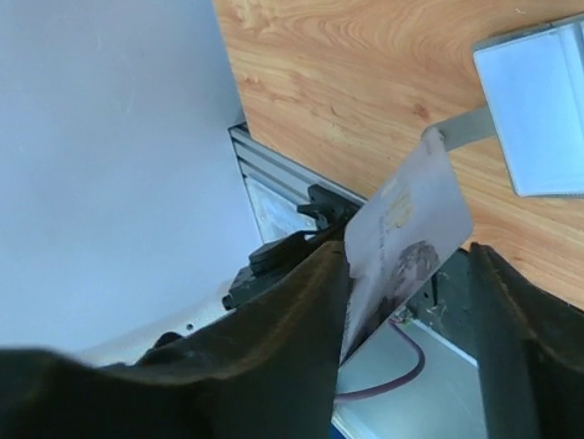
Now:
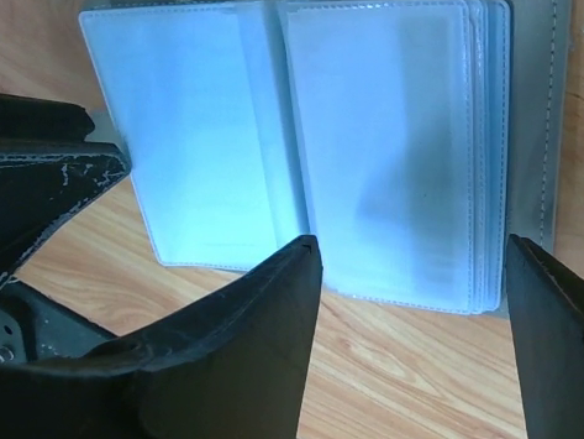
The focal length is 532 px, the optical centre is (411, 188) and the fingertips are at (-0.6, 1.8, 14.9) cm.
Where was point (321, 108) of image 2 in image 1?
out of view
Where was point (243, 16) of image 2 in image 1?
[562, 35]
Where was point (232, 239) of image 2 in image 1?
[563, 173]
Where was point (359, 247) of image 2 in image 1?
out of view
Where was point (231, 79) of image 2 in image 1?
[556, 75]
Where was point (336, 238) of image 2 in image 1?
out of view
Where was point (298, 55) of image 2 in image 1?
out of view
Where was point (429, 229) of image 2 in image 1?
out of view
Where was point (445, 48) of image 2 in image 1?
out of view
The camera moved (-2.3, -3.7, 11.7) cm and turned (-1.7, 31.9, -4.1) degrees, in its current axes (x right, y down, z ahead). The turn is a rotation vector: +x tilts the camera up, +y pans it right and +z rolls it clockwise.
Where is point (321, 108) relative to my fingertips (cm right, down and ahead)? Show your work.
Same point in image 1: out of view, so can't triangulate
Estimated depth ≈ 15.5 cm
Right of the camera = (x - centre x) × depth / focal length = (321 - 411) × 15.5 / 532 = -2.6 cm
Down from the camera = (y - centre y) × depth / focal length = (108 - 188) × 15.5 / 532 = -2.3 cm
Offset = (right, down, depth) - fingertips = (-2.6, -2.3, 15.5) - (-0.6, 1.8, 14.9) = (-2.0, -4.1, 0.6) cm
Is that point where the fingertips would close? no
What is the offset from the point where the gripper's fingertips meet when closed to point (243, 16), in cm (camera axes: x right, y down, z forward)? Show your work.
Same point in image 1: (562, 35)
Lens distortion: small
Corrected for the turn = (562, 35) rotated by (1.7, -31.9, 4.1) degrees = (270, 19)
Shift in x = 270 - 243 = 27 px
Pixels from centre = 270 - 411 = -141 px
Depth = (focal length × move right - pixels from centre × move ahead) / shift = (532 × (-2.3) - (-141) × 11.7) / 27 = (-1223.6 - (-1649.7)) / 27 = 426.1 / 27 = 15.8 cm
Right of the camera = (x - centre x) × depth / focal length = (243 - 411) × 15.8 / 532 = -5.0 cm
Down from the camera = (y - centre y) × depth / focal length = (16 - 188) × 15.8 / 532 = -5.1 cm
Offset = (right, down, depth) - fingertips = (-5.0, -5.1, 15.8) - (-0.6, 1.8, 14.9) = (-4.4, -6.9, 0.9) cm
Is that point where the fingertips would close? no
